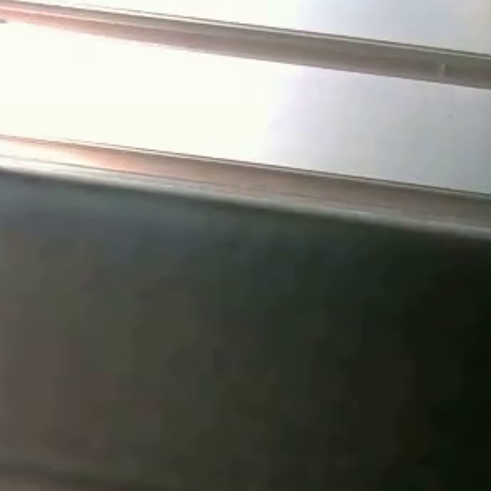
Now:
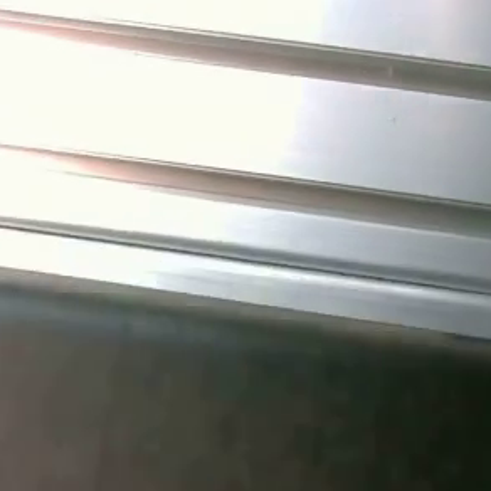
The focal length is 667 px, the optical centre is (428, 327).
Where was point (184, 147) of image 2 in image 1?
[209, 140]
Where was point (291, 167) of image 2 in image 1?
[322, 162]
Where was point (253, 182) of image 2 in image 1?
[281, 177]
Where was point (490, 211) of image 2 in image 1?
out of view
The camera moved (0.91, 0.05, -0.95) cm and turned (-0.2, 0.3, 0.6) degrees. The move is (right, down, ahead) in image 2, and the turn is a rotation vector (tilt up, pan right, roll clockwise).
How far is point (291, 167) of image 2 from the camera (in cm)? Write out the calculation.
Match in image 1: (322, 162)
Lens distortion: small
With the camera's turn undone = (322, 162) rotated by (0.2, -0.3, -0.6) degrees = (317, 161)
Disparity in x = 317 - 291 = 26 px
Pixels from centre = 317 - 428 = -111 px
Depth = (focal length × move right - pixels from centre × move ahead) / disparity = (667 × 0.91 - (-111) × (-0.95)) / 26 = (606.97 - 105.45) / 26 = 501.52 / 26 = 19.3 cm
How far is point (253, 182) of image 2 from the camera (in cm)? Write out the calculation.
Match in image 1: (281, 177)
Lens distortion: small
With the camera's turn undone = (281, 177) rotated by (0.2, -0.3, -0.6) degrees = (276, 176)
Disparity in x = 276 - 253 = 23 px
Pixels from centre = 276 - 428 = -152 px
Depth = (focal length × move right - pixels from centre × move ahead) / disparity = (667 × 0.91 - (-152) × (-0.95)) / 23 = (606.97 - 144.4) / 23 = 462.57 / 23 = 20.1 cm
